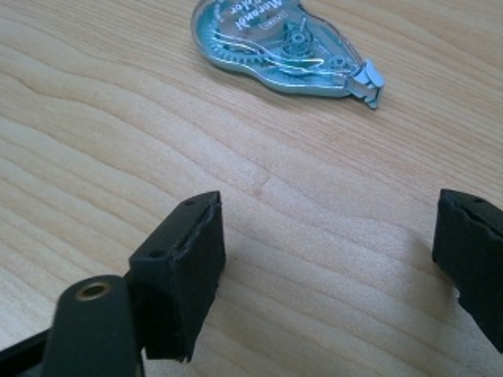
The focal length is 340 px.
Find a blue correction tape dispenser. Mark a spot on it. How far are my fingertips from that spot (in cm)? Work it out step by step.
Where the fingertips would meet: pixel (328, 208), depth: about 11.2 cm
Blue correction tape dispenser: pixel (261, 38), depth: about 14.4 cm
Ahead = object depth - fingertip depth = 14.4 - 11.2 = 3.2 cm
Right of the fingertips: about -2.6 cm
Down from the fingertips: about -7.0 cm
Total distance = sqrt(ahead^2 + right^2 + down^2) = sqrt(3.2^2 + (-2.6)^2 + (-7.0)^2) = 8.1 cm
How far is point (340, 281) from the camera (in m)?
0.103
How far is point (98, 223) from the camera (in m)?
0.112
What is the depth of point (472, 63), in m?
0.154
